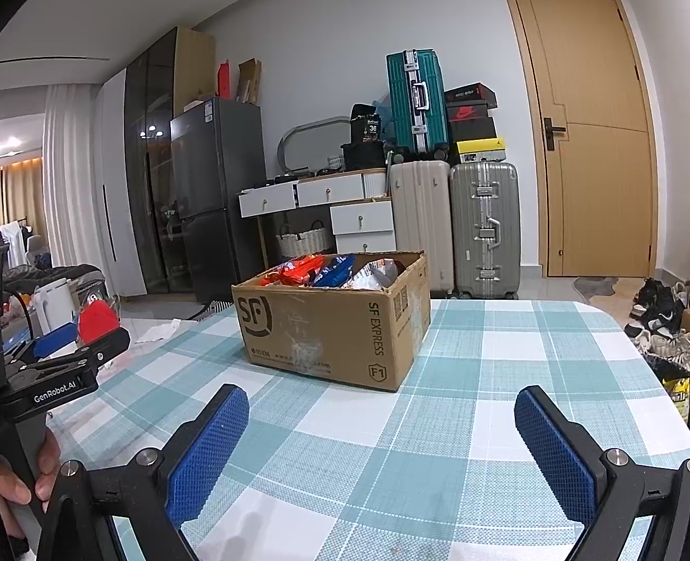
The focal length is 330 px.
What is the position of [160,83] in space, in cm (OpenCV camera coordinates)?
(-184.8, -191.5, 232.5)

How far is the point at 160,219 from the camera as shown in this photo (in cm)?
270.4

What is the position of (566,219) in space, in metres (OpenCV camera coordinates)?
(1.599, -0.478, 1.936)

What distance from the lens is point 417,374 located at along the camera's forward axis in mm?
349

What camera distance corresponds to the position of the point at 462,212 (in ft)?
5.599

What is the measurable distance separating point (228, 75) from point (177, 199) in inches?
47.91

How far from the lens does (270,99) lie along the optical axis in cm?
247.0

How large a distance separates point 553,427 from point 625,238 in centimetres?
272.4

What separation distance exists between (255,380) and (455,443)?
0.840ft

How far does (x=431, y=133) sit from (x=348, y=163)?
557 millimetres

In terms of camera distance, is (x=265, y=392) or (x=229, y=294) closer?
(x=265, y=392)

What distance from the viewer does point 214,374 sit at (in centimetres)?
41.0

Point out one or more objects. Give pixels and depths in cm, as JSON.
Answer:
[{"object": "cardboard box", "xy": [335, 326], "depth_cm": 33.3}, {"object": "snack packets", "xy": [335, 271], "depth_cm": 39.7}]

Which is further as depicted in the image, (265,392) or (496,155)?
(496,155)

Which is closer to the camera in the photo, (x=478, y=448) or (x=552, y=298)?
(x=478, y=448)

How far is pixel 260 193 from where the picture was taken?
2151mm

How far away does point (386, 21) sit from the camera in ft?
6.385

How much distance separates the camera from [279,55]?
7.618 ft
